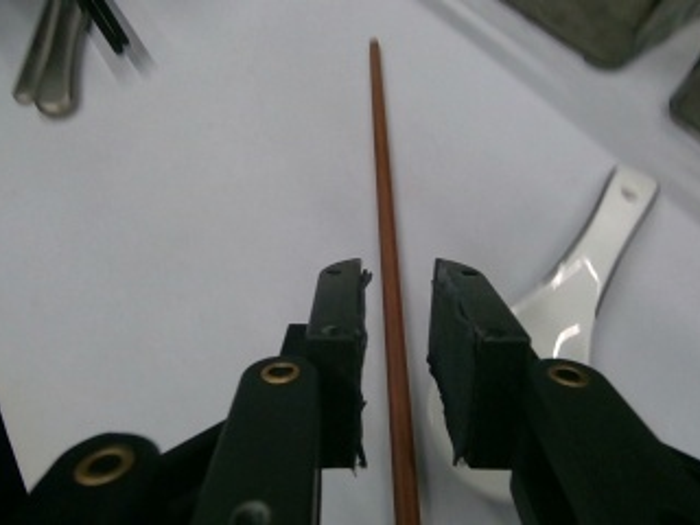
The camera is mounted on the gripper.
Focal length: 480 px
- How far into the scene is point (572,211), counting from the camera?
1: 9.1 centimeters
2: 17.8 centimeters
- 2: 17.8 centimeters
- Work out how far point (681,182) is from point (51,184).
1: 113.8 centimeters
2: 54.0 centimeters
3: 25.6 centimeters
4: 240.1 centimeters
- 3: 25.6 centimeters
- how far away is point (68,274) from the camera in this shot
1: 18.2 centimeters
2: 31.0 centimeters
- 1: 18.2 centimeters
